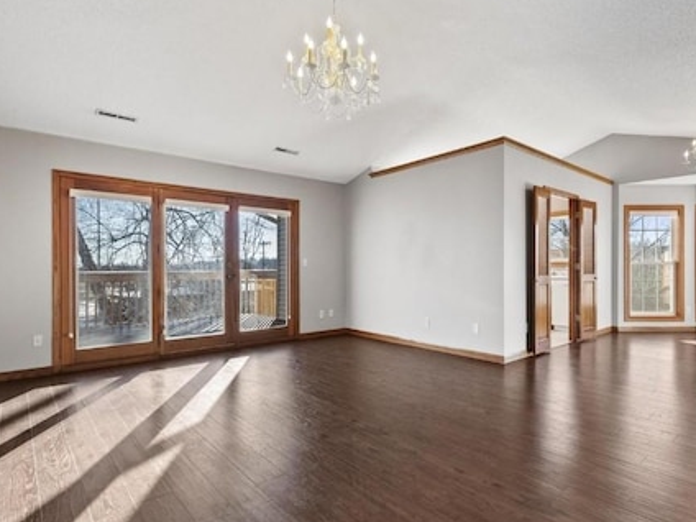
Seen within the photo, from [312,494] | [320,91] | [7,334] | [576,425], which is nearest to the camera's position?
[312,494]

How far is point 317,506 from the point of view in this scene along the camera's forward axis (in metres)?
2.02

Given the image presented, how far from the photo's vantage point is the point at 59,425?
11.0 feet

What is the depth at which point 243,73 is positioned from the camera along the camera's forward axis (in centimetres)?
427

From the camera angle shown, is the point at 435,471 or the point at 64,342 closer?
the point at 435,471

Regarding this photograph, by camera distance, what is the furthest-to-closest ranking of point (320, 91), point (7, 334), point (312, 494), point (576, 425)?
point (7, 334) → point (320, 91) → point (576, 425) → point (312, 494)

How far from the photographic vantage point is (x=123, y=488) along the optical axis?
235cm

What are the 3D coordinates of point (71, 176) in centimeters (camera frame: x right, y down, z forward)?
(-295, -91, 528)

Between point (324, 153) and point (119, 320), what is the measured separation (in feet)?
10.8

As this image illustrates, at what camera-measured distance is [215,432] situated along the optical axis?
9.97 ft

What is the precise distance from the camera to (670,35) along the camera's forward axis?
9.31ft

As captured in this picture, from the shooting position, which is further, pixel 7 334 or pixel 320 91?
pixel 7 334

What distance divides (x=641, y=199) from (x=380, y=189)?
439 centimetres

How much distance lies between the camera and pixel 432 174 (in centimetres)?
574

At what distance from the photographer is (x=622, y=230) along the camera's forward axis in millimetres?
6672

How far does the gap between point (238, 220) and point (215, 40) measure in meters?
2.95

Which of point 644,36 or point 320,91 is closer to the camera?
point 644,36

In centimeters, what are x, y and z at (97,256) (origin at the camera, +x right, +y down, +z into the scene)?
(-280, -4, 547)

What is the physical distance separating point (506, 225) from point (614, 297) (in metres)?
3.37

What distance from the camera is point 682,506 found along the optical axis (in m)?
1.74

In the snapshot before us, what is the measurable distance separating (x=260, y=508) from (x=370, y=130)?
457 cm

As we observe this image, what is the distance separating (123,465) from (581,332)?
5.81 m

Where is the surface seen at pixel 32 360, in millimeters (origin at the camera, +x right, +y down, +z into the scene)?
(-3178, 1033, 4976)
